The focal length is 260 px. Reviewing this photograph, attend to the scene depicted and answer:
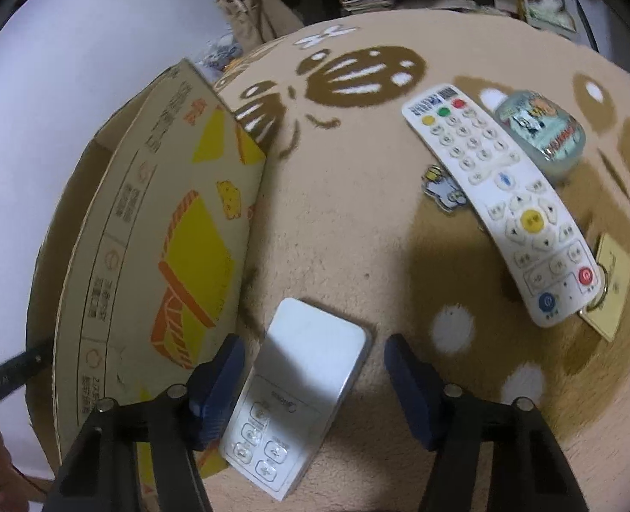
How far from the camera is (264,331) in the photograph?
0.475 ft

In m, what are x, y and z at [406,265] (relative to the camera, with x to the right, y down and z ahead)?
(0.044, 0.004, 0.122)

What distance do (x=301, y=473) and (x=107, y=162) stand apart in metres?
0.288

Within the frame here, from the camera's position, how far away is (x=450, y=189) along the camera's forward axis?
0.122 m

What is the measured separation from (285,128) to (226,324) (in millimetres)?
163

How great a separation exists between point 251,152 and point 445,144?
0.136 meters

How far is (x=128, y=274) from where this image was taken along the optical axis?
89 millimetres

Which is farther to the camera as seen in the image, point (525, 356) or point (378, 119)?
point (378, 119)

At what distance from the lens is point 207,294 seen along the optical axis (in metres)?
0.135

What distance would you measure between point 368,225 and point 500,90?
0.497 ft

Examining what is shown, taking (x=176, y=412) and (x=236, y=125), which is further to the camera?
(x=236, y=125)

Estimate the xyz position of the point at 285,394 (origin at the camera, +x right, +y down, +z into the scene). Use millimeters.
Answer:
(-14, 66, 114)

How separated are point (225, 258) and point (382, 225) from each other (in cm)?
9.2

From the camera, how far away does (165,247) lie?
11.0cm

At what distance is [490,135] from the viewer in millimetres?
102

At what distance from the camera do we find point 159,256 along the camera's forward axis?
0.107m

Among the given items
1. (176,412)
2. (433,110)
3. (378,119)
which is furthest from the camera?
(378,119)

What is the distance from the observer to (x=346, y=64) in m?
0.210

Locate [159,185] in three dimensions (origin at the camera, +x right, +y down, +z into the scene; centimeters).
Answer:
(-7.3, -3.4, 10.7)

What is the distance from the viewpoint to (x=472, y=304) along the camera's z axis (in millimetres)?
102

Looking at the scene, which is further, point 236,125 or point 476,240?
point 236,125

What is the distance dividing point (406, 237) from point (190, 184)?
0.379 ft

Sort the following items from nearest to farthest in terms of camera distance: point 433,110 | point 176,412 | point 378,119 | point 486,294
point 176,412 → point 486,294 → point 433,110 → point 378,119
